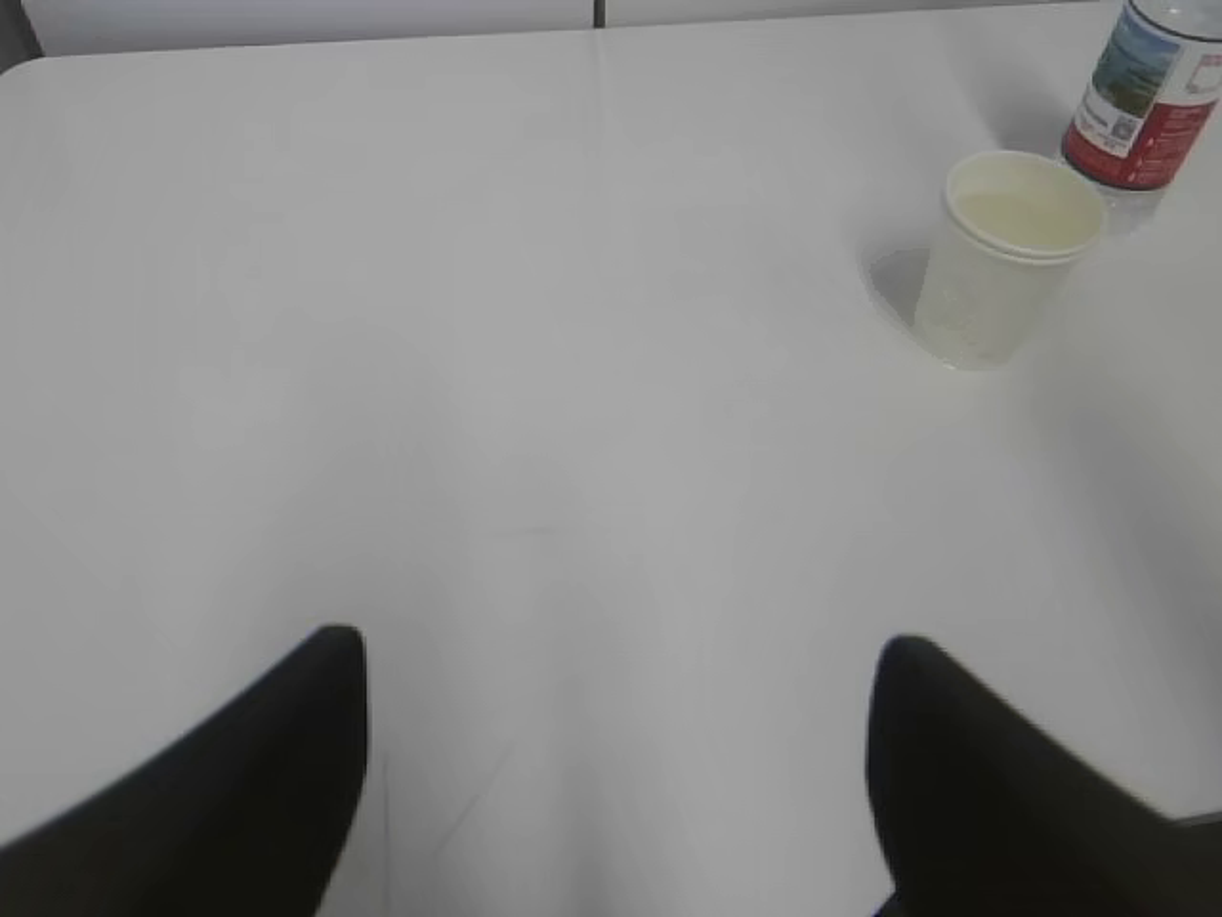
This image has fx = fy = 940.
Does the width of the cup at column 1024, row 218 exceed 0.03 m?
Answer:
yes
